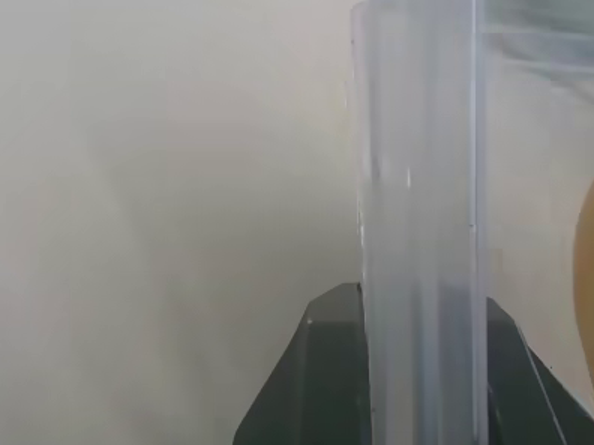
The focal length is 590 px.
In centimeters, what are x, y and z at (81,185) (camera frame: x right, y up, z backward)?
(-5.2, 0.9, -15.1)

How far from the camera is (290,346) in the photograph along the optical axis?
0.074 metres

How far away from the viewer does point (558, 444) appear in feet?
0.196

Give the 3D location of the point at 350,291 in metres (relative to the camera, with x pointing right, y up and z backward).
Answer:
(0.007, -0.010, -0.081)

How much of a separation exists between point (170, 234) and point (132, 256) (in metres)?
0.011

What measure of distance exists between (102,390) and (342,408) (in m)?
0.085

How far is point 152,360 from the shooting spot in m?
0.138

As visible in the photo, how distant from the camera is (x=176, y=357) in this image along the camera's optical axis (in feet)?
0.458

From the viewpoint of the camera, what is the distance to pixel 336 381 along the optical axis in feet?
0.219

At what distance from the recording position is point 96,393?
0.432 feet

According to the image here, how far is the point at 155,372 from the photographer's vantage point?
0.137m

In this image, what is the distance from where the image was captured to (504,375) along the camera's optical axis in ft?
0.223

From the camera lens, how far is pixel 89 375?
133 mm

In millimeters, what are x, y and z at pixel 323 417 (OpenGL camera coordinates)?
(3, -21, -63)
